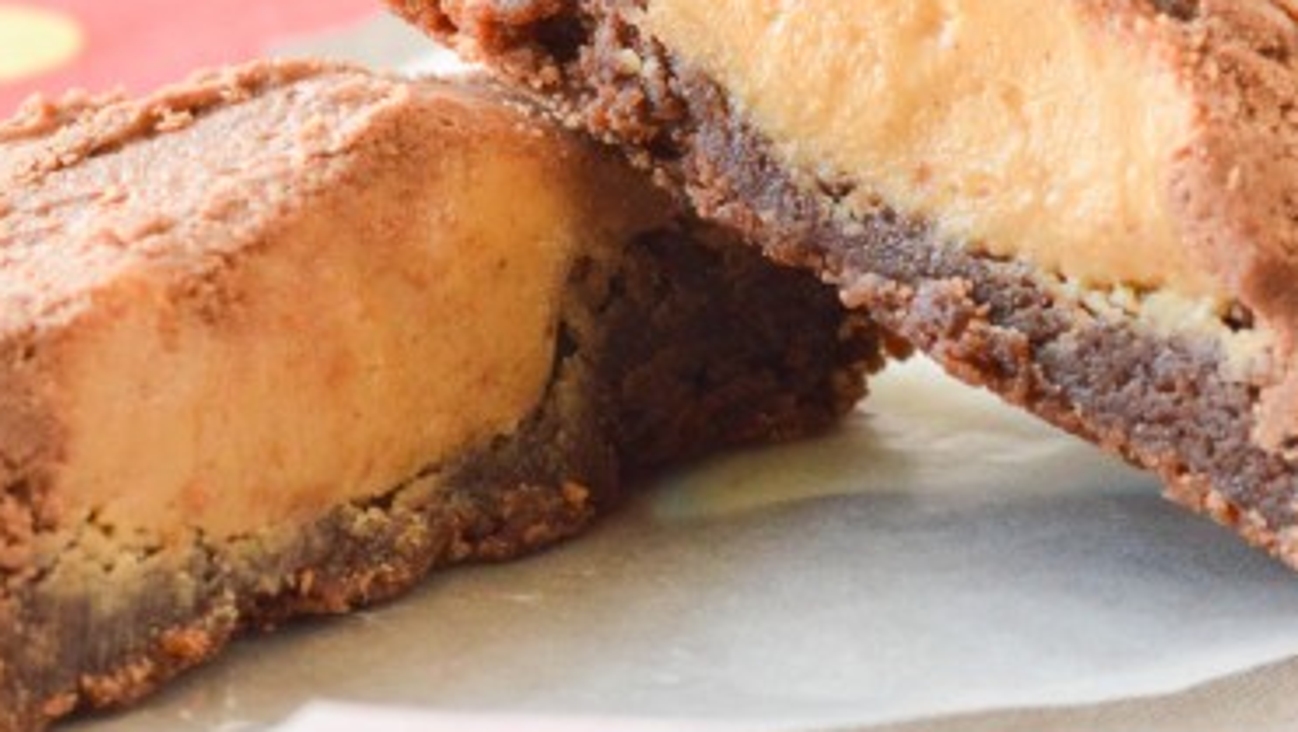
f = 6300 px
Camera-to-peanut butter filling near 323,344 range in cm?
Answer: Approx. 30.7 cm.
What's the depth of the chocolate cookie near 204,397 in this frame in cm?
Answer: Approx. 30.2 cm.
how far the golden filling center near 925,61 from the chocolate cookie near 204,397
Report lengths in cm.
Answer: Approx. 3.9 cm.
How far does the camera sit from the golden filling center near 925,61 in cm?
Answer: Approx. 31.1 cm.
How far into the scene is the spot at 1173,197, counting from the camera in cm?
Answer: Approx. 30.5 cm.
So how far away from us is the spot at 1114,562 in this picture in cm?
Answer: Approx. 31.2 cm.
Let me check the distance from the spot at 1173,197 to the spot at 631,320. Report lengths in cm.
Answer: Approx. 3.1 cm.
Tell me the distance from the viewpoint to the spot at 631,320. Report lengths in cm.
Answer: Approx. 31.9 cm.
